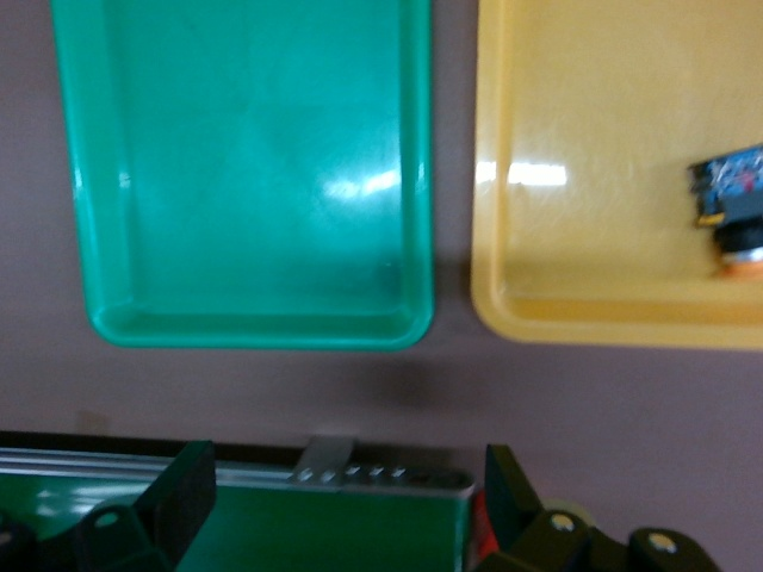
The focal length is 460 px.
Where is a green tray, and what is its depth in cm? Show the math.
Location: (250, 142)
Opposite edges: (73, 175), (429, 175)
Size in the image = 429 - 73 = 356 px
Physical size ≈ 25.1 cm
Distance from the camera = focal length · physical size / size in the image = 460 · 25.1 / 356 = 32.4 cm
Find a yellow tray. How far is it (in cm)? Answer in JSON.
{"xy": [605, 94], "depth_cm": 29.7}
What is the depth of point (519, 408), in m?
0.333
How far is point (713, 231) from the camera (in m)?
0.301
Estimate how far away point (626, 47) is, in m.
0.291
